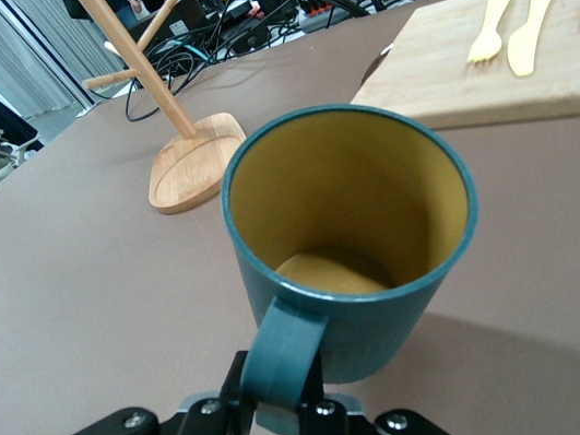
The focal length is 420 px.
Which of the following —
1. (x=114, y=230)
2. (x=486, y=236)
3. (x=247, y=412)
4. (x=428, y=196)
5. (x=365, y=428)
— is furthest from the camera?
(x=114, y=230)

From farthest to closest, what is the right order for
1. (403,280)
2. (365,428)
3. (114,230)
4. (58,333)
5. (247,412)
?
1. (114,230)
2. (58,333)
3. (403,280)
4. (247,412)
5. (365,428)

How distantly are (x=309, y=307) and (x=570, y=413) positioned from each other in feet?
0.42

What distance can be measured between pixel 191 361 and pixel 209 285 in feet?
0.23

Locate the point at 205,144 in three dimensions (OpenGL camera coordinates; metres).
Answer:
(-0.108, 0.093, -0.554)

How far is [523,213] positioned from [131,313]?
1.041 ft

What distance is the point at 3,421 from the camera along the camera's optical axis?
1.138 feet

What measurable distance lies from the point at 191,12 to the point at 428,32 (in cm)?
73.2

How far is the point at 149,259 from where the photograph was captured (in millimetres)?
428

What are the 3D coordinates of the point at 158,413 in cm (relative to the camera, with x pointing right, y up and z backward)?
(-8.5, -12.7, -27.1)

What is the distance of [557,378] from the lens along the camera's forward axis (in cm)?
17.7

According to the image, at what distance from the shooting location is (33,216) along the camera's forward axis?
2.387 feet

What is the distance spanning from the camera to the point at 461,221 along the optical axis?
0.452ft

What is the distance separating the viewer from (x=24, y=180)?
0.97 m

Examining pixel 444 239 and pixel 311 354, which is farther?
pixel 444 239

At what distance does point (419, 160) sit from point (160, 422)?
0.748ft

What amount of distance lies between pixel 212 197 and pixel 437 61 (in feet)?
0.86

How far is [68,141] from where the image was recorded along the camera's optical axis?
41.25 inches

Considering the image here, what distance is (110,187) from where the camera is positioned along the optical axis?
0.65 metres

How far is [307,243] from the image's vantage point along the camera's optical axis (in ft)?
0.70

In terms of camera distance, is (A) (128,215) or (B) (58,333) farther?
(A) (128,215)

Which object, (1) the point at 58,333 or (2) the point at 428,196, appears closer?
(2) the point at 428,196

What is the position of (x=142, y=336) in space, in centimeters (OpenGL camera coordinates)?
(-11.9, -9.6, -34.0)
